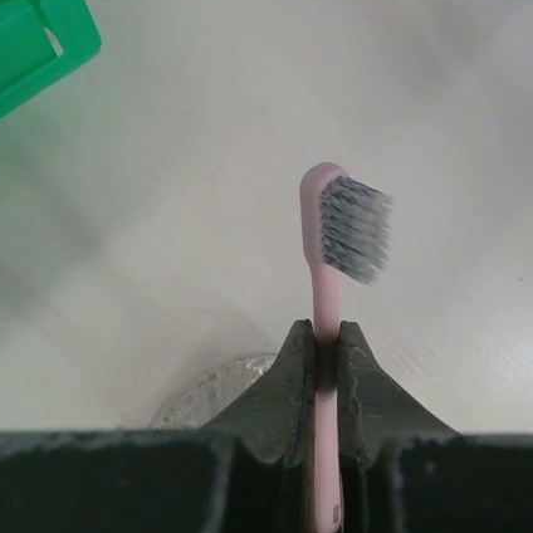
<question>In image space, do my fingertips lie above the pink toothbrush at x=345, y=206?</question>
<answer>No.</answer>
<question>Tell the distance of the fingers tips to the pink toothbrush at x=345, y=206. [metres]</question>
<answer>Estimated at 0.05 metres.</answer>
